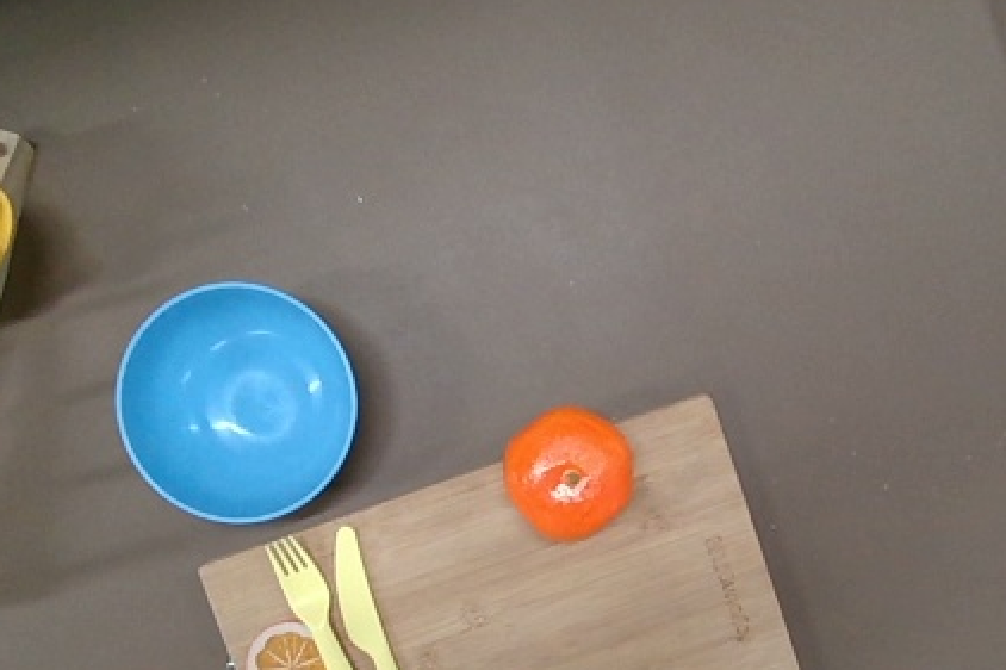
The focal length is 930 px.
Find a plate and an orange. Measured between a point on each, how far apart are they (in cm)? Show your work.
Plate: at (234, 382), depth: about 54.9 cm
Orange: at (568, 466), depth: about 49.9 cm
Difference in the image plane: about 20.4 cm
Depth difference = 54.9 - 49.9 = 5.0 cm
Distance = sqrt(difference in the image plane^2 + depth difference^2) = sqrt(20.4^2 + 5.0^2) = 21.0 cm
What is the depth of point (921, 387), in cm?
57.1
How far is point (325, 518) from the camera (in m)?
0.572
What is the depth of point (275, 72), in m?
0.553
